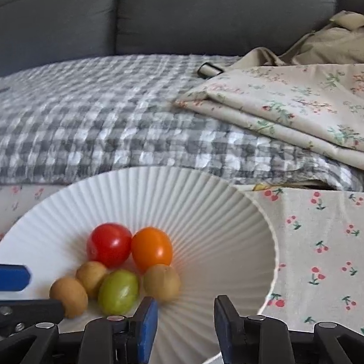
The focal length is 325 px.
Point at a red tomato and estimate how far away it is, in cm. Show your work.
Pixel: (110, 244)
Endpoints: (107, 268), (111, 223)
Size in pixels = sqrt((111 - 107)^2 + (268 - 223)^2) = 45 px
Actual size: about 3.5 cm
Depth = focal length * actual size / size in pixels = 325 * 3.5 / 45 = 25.3 cm
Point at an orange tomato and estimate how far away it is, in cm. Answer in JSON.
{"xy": [152, 248], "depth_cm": 23.6}
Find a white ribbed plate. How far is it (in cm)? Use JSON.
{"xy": [229, 204], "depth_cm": 25.6}
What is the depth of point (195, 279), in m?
0.231
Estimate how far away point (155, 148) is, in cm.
34.2
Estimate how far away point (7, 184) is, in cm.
37.5
